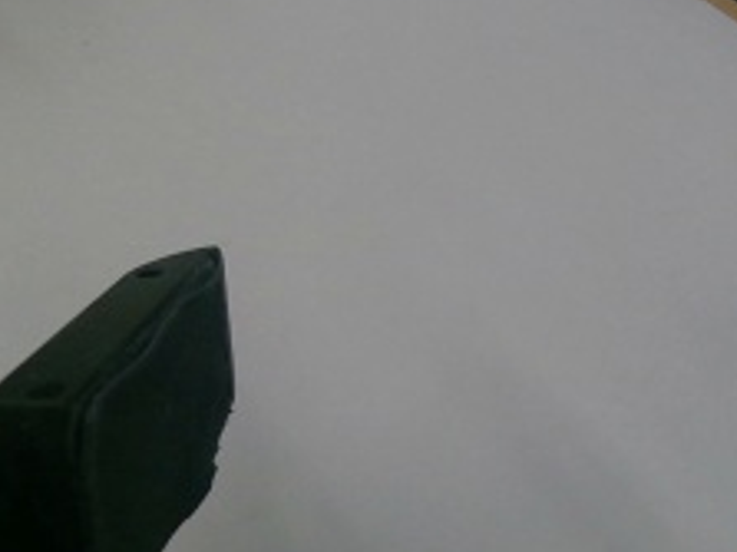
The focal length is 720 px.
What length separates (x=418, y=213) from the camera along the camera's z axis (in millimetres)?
223

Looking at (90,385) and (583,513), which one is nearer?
(90,385)

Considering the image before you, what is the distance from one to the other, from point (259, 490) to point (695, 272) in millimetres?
161

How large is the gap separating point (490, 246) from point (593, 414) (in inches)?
2.41

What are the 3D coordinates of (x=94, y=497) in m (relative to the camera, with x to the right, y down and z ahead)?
(-0.024, 0.019, 0.068)

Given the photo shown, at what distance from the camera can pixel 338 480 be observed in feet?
0.526

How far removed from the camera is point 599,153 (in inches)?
10.60

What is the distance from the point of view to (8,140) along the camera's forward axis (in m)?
0.206

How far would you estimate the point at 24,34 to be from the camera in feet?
0.781

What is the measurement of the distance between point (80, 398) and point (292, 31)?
23.5cm

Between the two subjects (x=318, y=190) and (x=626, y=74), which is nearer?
(x=318, y=190)

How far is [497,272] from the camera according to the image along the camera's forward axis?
21.3 cm

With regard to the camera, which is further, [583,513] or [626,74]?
[626,74]

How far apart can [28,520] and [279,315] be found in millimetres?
118

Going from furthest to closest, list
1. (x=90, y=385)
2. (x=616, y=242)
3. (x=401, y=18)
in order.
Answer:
(x=401, y=18) → (x=616, y=242) → (x=90, y=385)

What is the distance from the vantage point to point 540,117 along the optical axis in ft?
0.907

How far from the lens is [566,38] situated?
33.0cm

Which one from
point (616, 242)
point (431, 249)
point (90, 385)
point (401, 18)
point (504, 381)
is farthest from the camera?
point (401, 18)

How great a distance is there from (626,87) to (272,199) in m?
0.185

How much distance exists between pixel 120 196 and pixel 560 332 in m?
0.127

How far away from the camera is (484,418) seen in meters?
0.178

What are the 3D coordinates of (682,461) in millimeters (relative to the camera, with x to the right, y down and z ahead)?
(82, 48, 181)

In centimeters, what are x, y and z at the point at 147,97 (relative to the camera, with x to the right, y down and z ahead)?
(-6.8, -5.6, 23.1)
